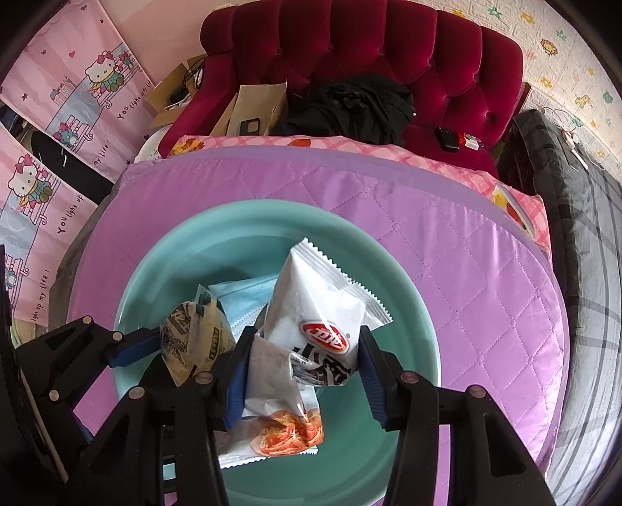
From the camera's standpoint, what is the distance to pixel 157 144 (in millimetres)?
765

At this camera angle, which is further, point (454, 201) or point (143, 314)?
point (454, 201)

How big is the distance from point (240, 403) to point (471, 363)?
23.3 cm

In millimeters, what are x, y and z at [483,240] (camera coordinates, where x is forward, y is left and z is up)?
(224, -208, 35)

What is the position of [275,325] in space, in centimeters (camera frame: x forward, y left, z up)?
(9.3, 1.2, -2.2)

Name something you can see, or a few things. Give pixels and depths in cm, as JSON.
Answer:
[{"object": "teal basin", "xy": [413, 312], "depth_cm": 13.8}, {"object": "white snack bag", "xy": [315, 308], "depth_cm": 8.9}]

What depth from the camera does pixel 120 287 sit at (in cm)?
27.6

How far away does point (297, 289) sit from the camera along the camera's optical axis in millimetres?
88

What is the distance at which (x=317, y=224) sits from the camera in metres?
0.166

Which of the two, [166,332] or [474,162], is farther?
[474,162]

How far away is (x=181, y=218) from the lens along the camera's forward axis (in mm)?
287

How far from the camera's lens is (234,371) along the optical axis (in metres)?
0.082

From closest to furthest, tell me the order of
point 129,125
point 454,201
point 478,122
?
point 454,201, point 478,122, point 129,125

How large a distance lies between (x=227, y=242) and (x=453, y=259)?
23.1cm

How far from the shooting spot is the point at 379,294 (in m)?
0.159

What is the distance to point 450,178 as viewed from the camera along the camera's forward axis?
27.1 centimetres

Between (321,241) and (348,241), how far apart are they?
22 mm

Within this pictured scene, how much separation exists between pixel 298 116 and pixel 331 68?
0.256 metres
